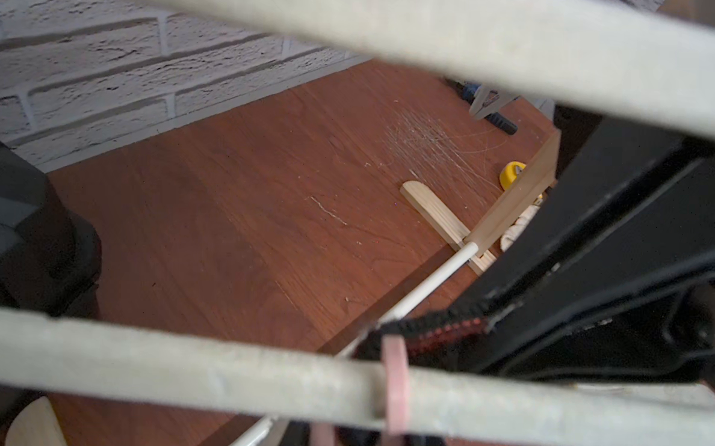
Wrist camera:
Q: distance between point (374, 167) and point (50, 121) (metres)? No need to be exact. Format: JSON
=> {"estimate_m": 0.35}
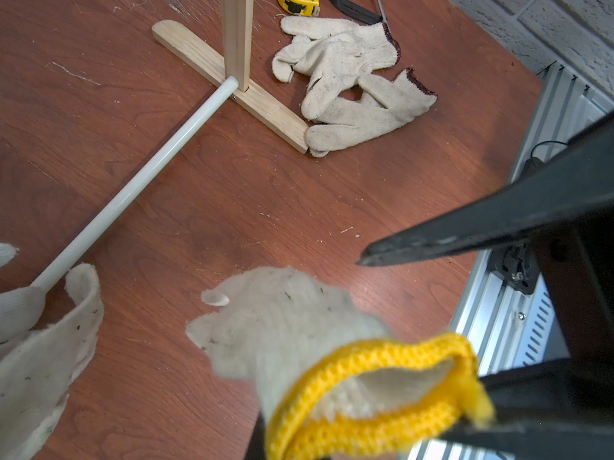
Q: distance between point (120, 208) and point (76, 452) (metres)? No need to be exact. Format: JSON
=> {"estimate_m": 0.21}
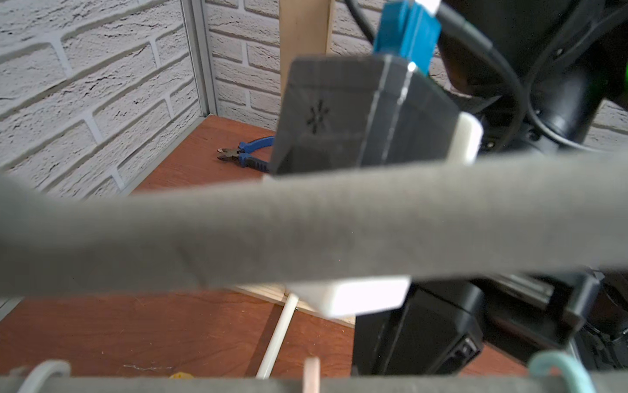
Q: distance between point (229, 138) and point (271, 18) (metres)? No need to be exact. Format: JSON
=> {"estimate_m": 0.23}
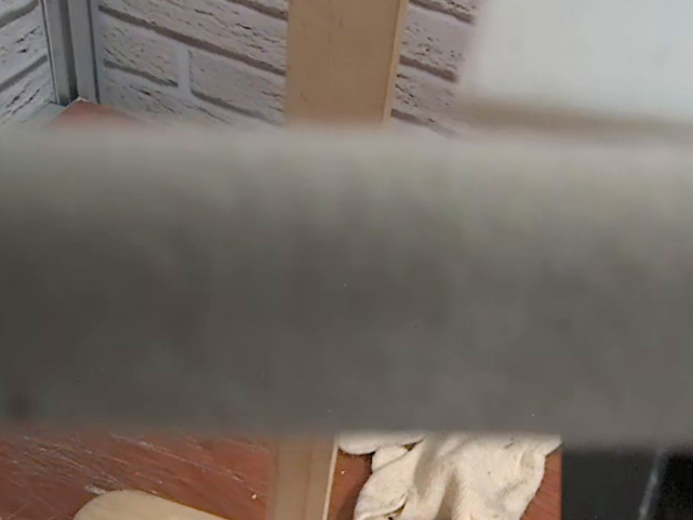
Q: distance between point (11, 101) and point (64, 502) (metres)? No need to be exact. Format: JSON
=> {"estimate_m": 0.39}
